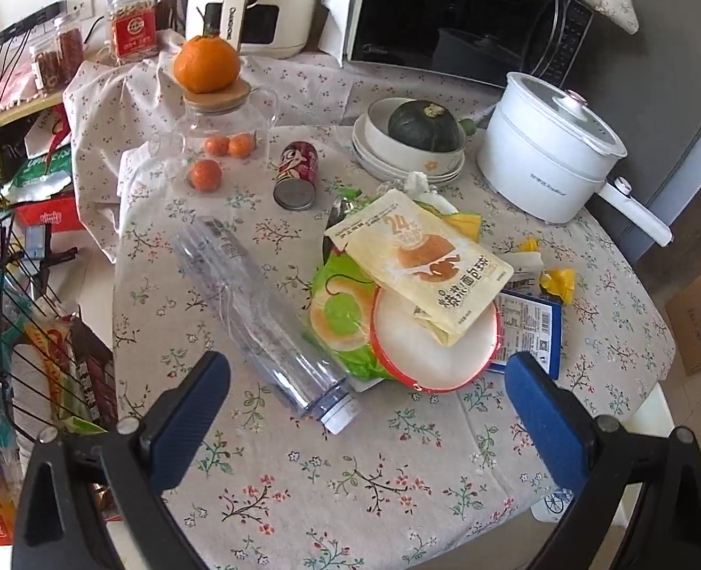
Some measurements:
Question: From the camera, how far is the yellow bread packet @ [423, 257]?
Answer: Its depth is about 270 millimeters.

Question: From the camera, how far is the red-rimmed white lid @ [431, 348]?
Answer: Its depth is about 264 millimeters.

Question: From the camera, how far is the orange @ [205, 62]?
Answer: Its depth is about 268 millimeters.

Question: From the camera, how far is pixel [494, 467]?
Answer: Its depth is about 256 millimeters.

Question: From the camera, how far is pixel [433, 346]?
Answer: Its depth is about 264 millimeters.

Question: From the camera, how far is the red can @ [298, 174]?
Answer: Its depth is about 360 millimeters.

